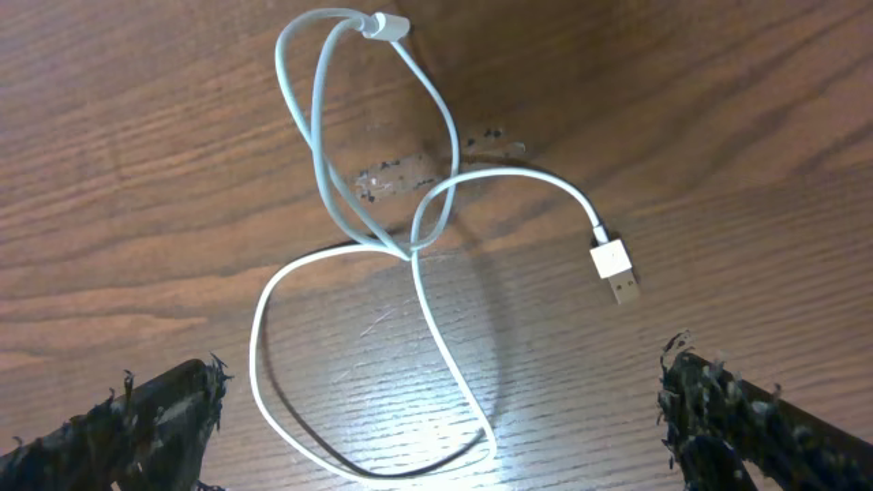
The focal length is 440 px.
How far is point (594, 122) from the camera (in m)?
0.191
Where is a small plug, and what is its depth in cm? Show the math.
Position in the image: (610, 257)
Endpoints: (605, 244), (627, 300)
Size in pixels = √((627 - 605)² + (300 - 244)²) = 60 px
Physical size ≈ 2.7 cm
Distance = focal length × physical size / size in pixels = 440 × 2.7 / 60 = 19.8 cm
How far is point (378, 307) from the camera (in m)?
0.213
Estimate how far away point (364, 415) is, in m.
0.217
